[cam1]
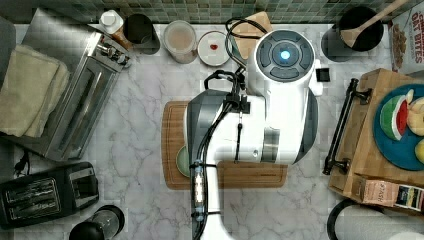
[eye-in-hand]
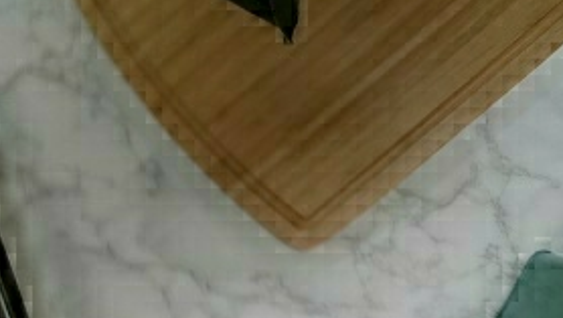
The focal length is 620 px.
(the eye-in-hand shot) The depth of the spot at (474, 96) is four hundred fifty-nine millimetres.
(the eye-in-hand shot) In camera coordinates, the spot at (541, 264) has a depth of four hundred twenty-five millimetres.
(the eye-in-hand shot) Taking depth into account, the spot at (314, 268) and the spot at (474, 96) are one hundred seventy-eight millimetres apart.
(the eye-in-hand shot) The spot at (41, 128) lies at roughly five hundred thirteen millimetres from the camera.
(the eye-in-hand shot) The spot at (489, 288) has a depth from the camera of four hundred fifty-eight millimetres.
